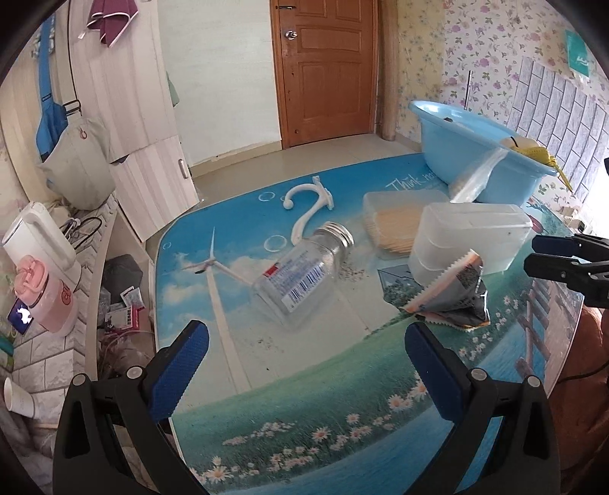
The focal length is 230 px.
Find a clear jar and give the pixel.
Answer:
(300,274)

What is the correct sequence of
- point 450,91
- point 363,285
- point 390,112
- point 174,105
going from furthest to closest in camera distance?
1. point 390,112
2. point 450,91
3. point 174,105
4. point 363,285

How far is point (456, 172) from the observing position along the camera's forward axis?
9.27 inches

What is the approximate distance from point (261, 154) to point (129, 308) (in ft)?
4.444

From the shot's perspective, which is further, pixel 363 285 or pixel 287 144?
pixel 287 144

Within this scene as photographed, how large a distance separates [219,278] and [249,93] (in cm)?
153.8

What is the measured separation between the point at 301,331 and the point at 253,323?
0.035 m

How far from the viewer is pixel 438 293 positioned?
131 mm

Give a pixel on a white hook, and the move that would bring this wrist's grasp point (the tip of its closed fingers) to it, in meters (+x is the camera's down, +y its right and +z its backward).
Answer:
[321,199], offset (-0.091, 0.016, -0.104)

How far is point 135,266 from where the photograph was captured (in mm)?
789

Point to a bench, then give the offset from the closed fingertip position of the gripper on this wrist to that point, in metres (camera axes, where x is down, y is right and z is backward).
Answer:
(305, 400), offset (0.051, 0.000, 0.011)

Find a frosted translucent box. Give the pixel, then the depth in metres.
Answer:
[468,236], 0.129 metres

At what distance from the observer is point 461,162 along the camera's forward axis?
0.713 feet

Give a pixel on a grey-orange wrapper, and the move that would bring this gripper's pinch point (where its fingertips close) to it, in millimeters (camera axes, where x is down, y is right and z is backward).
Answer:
[453,293], offset (-11, 92, 7)

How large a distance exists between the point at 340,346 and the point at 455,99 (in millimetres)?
1771

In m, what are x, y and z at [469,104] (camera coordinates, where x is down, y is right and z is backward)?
(-0.985, 1.074, -1.008)

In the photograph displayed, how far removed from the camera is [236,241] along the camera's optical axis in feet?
0.711

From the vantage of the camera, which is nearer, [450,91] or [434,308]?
[434,308]

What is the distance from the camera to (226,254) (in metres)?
0.206

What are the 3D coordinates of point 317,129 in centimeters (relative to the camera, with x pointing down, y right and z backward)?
(-99.1, 8.8, -165.5)

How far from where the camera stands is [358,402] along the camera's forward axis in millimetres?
116

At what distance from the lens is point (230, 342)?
148 mm
